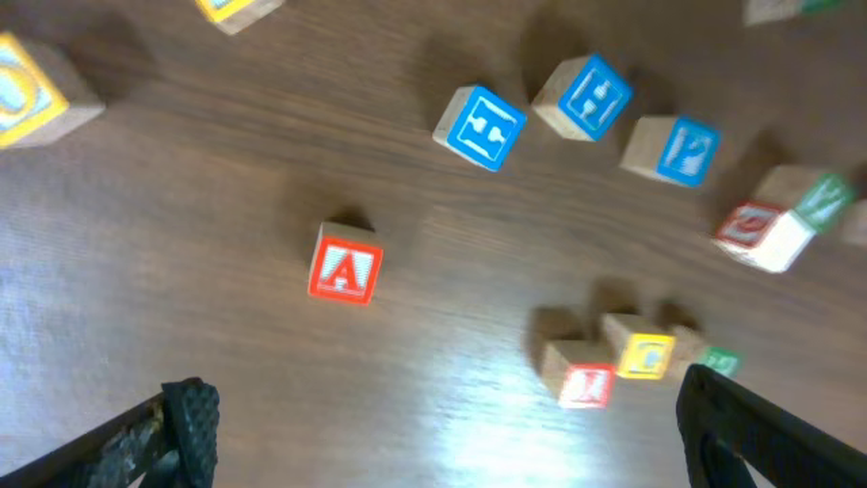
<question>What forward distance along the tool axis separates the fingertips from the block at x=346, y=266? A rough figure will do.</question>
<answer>11cm.</answer>
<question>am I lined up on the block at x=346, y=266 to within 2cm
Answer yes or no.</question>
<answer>No.</answer>
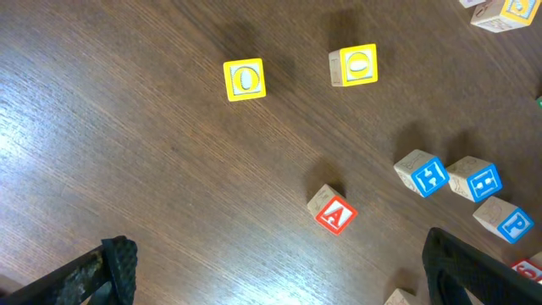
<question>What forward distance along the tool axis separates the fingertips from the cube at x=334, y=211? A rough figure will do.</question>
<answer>13cm.</answer>
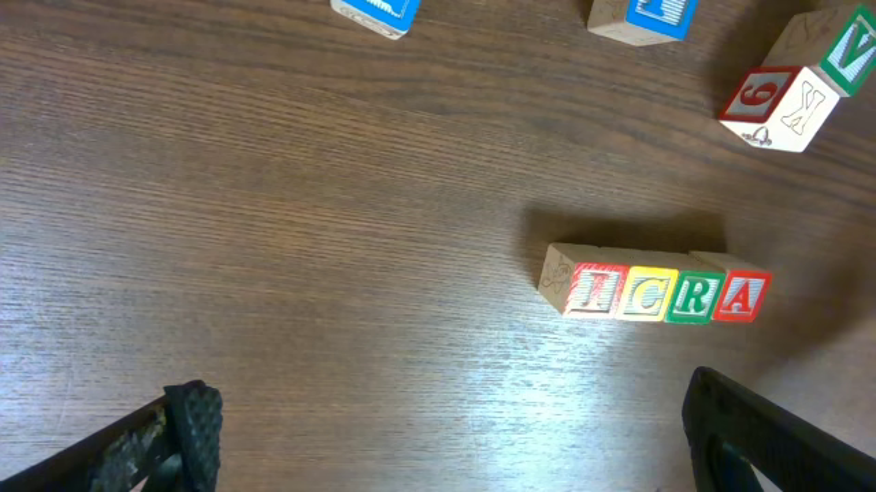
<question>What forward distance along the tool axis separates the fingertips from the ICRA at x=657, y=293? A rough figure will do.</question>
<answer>12cm.</answer>
